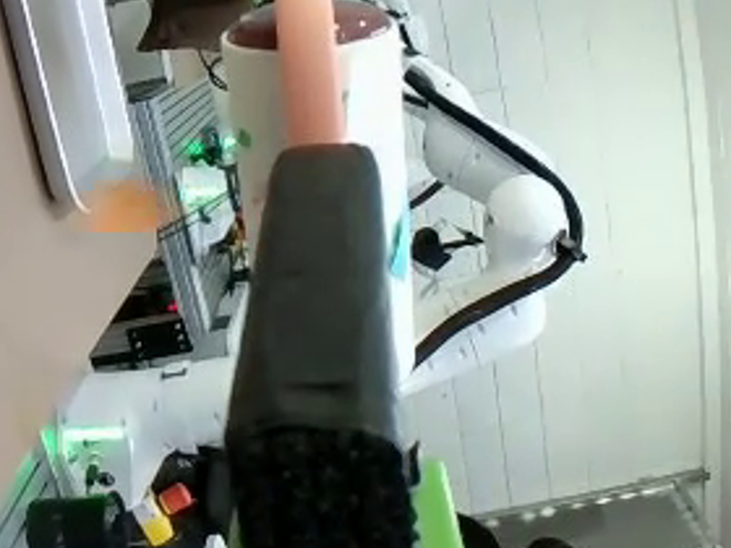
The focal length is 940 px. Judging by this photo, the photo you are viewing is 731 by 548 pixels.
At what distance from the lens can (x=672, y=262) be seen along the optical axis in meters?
4.08

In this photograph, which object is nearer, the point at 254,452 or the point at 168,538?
the point at 254,452

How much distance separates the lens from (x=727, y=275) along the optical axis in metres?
3.92

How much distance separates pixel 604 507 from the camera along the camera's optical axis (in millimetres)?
4454

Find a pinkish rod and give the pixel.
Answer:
(298, 27)

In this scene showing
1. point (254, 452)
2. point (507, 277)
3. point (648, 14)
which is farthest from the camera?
point (648, 14)

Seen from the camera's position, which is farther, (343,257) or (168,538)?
(168,538)

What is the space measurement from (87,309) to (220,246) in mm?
1640

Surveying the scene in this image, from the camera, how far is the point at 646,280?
4.10 metres

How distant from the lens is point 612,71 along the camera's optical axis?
12.616 feet

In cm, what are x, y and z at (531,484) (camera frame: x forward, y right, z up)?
(442.3, 80.4, -101.0)

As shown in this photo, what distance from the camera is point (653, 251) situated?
13.343 ft

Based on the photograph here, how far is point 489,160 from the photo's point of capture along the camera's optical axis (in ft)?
3.99

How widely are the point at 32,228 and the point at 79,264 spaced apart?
5.06 inches

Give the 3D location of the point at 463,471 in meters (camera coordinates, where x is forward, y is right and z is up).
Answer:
(4.394, 0.469, -0.934)

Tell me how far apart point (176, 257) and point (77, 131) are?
1264 millimetres

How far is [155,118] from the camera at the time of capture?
2252 millimetres

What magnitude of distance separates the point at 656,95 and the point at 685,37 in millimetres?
280
